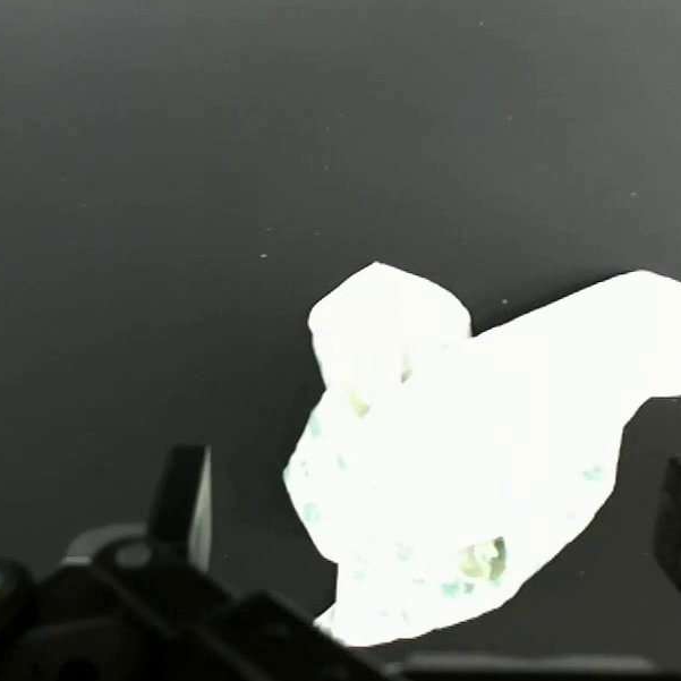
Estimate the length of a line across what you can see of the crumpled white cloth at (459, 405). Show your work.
Real span ~ 17.0 cm
Endpoints: (329, 294), (592, 520)
Span in the image = sqrt((592 - 329)**2 + (520 - 294)**2) = 347 px
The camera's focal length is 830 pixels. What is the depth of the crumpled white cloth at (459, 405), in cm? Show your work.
Distance from the camera = focal length * real span / span in the image = 830 * 17.0 / 347 = 40.7 cm
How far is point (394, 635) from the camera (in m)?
0.47
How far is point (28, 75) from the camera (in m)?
0.39
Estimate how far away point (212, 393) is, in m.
0.44
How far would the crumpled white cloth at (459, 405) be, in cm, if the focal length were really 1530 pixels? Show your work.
Distance from the camera = focal length * real span / span in the image = 1530 * 17.0 / 347 = 75.0 cm
